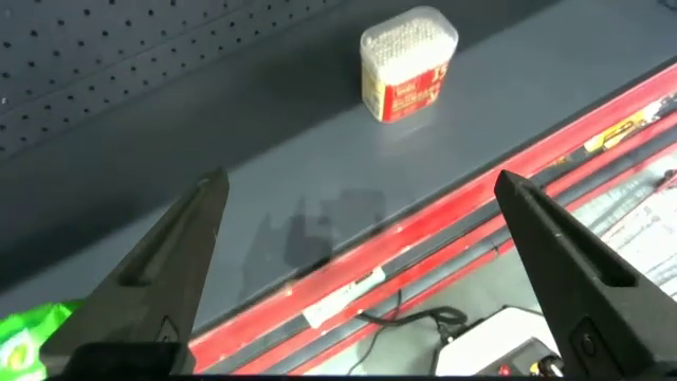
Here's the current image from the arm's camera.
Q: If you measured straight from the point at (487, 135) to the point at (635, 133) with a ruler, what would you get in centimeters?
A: 67.7 cm
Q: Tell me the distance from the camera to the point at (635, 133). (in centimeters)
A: 78.8 cm
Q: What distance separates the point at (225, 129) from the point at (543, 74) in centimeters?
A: 36.6 cm
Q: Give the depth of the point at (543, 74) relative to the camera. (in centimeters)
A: 38.5 cm
